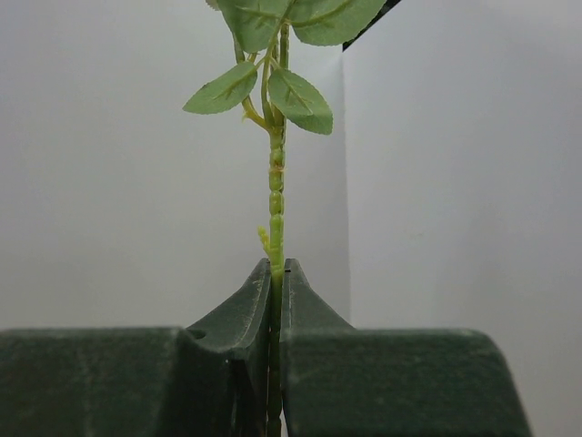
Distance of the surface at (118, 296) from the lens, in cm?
Roughly 35.1 centimeters
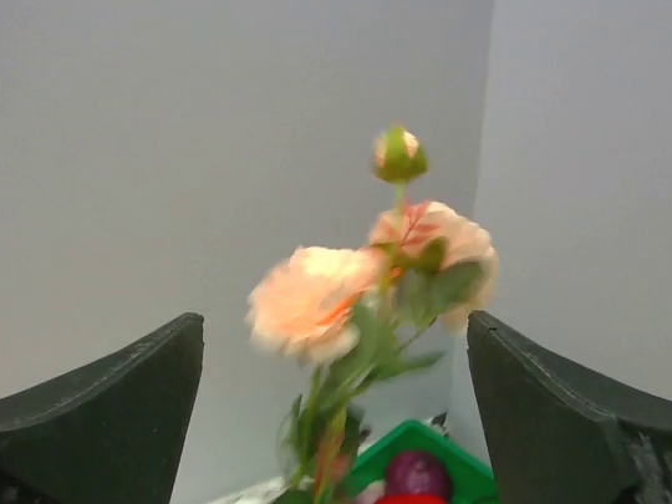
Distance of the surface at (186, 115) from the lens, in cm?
Roughly 40.5 centimeters
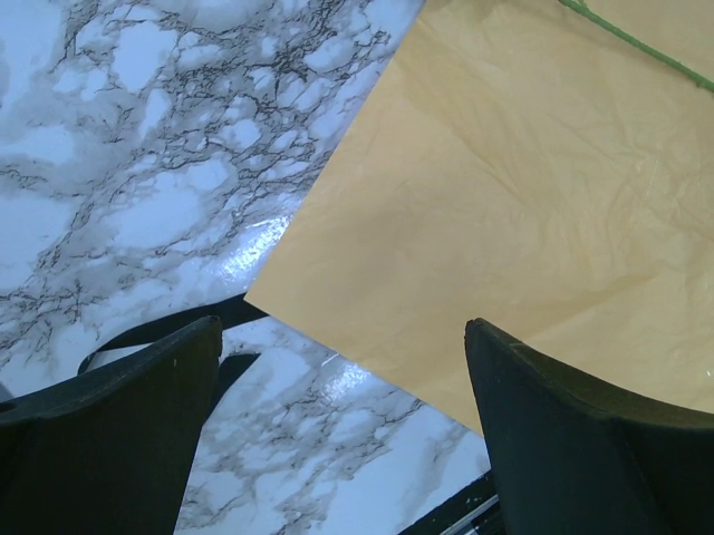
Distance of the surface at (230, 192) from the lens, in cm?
Roughly 35.2 centimeters
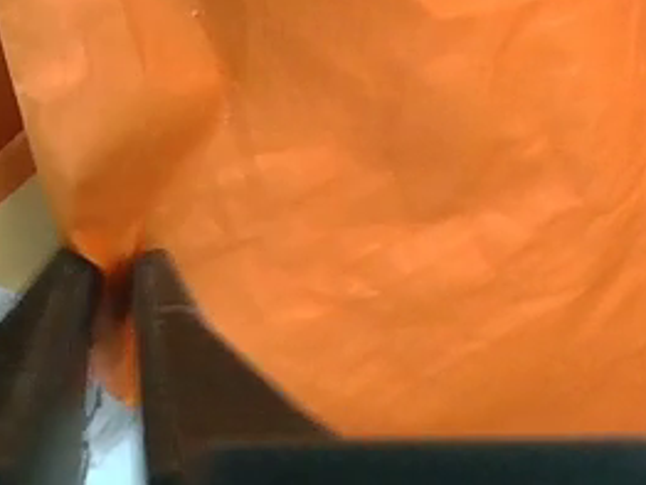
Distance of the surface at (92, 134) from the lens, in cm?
Roughly 12.1 centimeters
